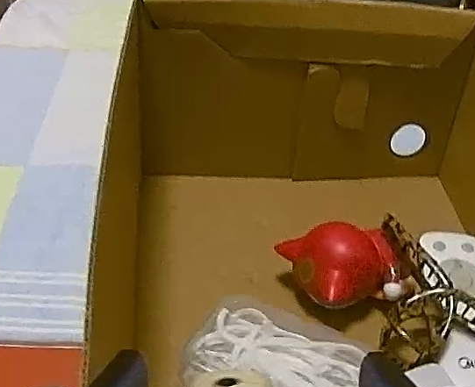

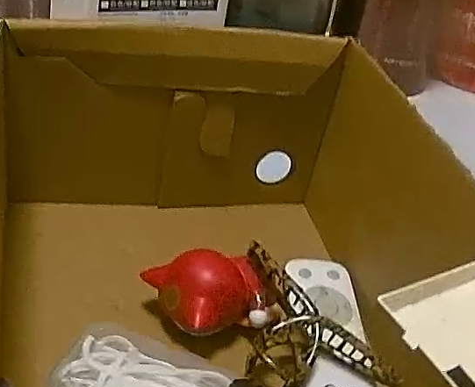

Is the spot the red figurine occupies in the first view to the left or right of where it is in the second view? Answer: right
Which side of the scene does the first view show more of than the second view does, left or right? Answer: left
